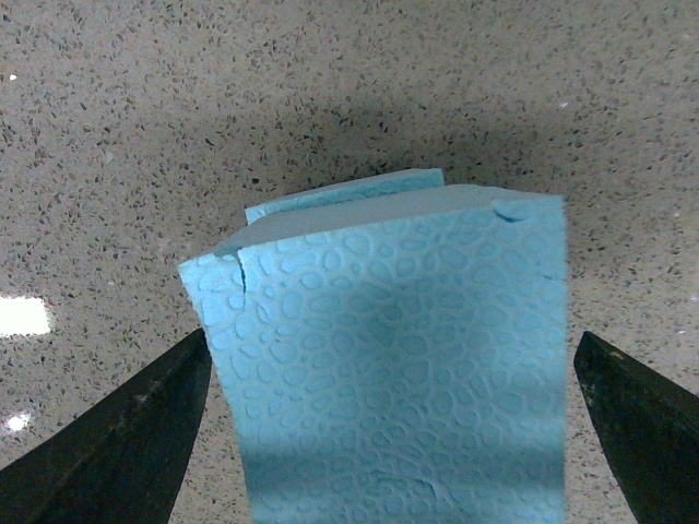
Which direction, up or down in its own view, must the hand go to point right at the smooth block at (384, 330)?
up
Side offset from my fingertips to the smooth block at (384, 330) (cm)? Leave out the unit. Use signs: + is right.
-0.4
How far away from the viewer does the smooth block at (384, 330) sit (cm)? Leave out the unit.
7.1
